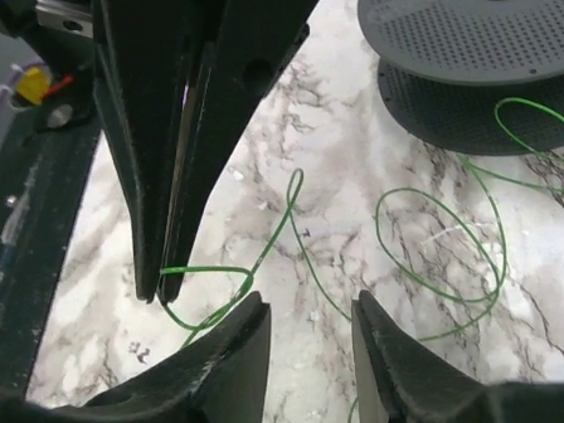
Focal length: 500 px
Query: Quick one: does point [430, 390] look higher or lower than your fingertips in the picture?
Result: lower
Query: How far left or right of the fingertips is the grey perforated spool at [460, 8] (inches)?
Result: 3.6 inches to the right
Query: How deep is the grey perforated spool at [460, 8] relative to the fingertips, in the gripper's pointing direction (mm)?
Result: 232 millimeters
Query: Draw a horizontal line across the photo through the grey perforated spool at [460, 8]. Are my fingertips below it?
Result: yes
